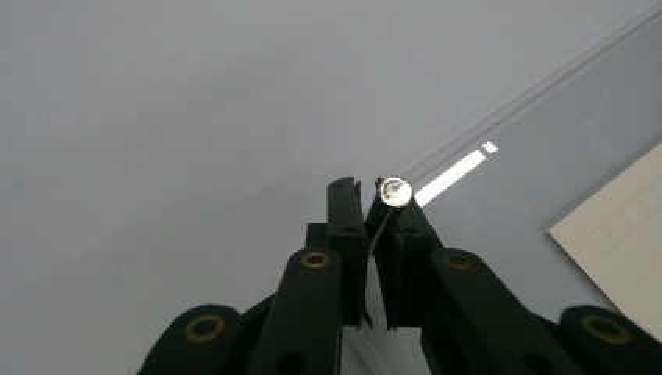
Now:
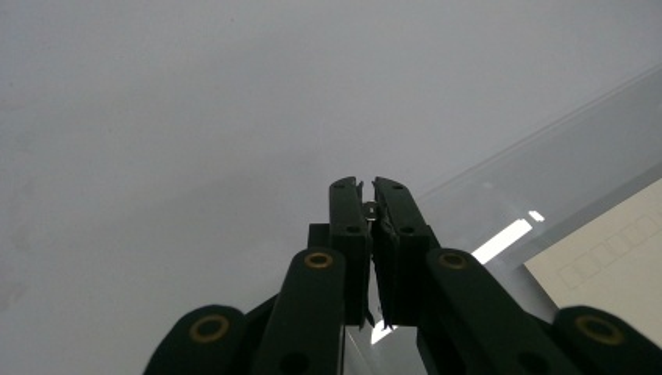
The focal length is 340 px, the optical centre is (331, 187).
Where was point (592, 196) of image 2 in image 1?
[612, 151]
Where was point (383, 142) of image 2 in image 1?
[375, 114]
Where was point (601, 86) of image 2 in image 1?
[605, 38]
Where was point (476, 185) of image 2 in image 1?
[483, 150]
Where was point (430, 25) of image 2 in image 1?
out of view
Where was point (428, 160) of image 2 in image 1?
[426, 128]
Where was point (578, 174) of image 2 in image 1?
[593, 129]
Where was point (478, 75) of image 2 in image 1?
[471, 37]
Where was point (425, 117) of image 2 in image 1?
[418, 84]
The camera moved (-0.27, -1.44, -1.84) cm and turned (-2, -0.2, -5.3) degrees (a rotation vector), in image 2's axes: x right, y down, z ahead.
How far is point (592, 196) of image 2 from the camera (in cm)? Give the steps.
Same point in image 1: (612, 151)
Lens distortion: small
Corrected for the turn = (612, 151) rotated by (2, 0.2, 5.3) degrees = (618, 165)
Shift in y = 165 - 196 = -31 px
Pixels from centre = 165 - 187 = -22 px
Depth = (focal length × move down - pixels from centre × move ahead) / shift = (340 × (-1.44) - (-22) × (-1.84)) / (-31) = (-489.6 - 40.48) / (-31) = -530.08 / (-31) = 17.1 cm
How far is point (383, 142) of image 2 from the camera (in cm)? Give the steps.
Same point in image 1: (375, 114)
Lens distortion: small
Corrected for the turn = (375, 114) rotated by (2, 0.2, 5.3) degrees = (384, 106)
Shift in y = 106 - 142 = -36 px
Pixels from centre = 106 - 187 = -81 px
Depth = (focal length × move down - pixels from centre × move ahead) / shift = (340 × (-1.44) - (-81) × (-1.84)) / (-36) = (-489.6 - 149.04) / (-36) = -638.64 / (-36) = 17.7 cm
